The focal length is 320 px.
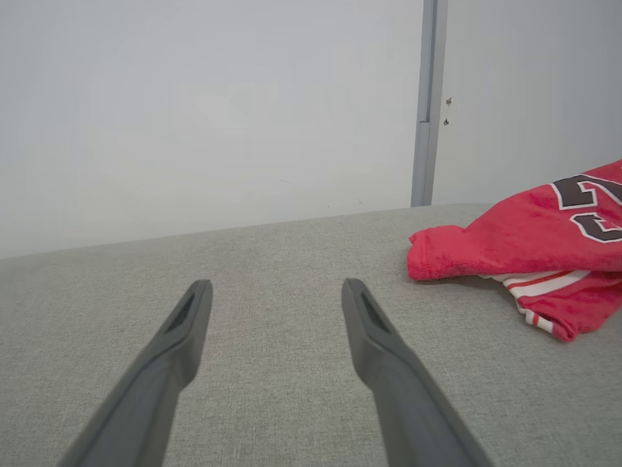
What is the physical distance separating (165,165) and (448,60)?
22.86 inches

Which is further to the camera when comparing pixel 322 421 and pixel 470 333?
pixel 470 333

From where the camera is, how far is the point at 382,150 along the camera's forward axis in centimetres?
64.2

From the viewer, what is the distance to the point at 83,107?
526mm

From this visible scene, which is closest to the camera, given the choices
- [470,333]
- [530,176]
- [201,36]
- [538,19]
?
[470,333]

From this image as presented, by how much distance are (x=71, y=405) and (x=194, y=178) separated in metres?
0.47

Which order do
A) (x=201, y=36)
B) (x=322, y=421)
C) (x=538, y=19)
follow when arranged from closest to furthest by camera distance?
(x=322, y=421) < (x=201, y=36) < (x=538, y=19)

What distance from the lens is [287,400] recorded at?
215 mm

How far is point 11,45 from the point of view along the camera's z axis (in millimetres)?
467

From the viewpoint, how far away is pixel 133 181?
1.955 feet

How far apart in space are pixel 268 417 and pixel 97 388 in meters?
0.14

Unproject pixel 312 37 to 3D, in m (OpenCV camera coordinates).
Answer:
(0.002, -0.329, 0.541)

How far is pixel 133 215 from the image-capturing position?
0.62 meters

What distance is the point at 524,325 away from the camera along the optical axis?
0.877 ft

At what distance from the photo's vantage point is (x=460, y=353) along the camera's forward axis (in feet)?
0.80

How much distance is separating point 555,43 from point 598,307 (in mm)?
618

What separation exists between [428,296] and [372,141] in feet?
1.32

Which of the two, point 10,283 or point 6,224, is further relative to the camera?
point 6,224

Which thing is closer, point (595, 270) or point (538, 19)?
point (595, 270)

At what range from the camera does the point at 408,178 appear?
0.67 meters

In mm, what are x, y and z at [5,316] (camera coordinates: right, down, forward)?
(-332, 91, 303)

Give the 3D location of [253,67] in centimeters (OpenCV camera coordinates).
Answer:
(-10.1, -28.8, 54.6)

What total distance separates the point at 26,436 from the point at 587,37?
1.01 metres
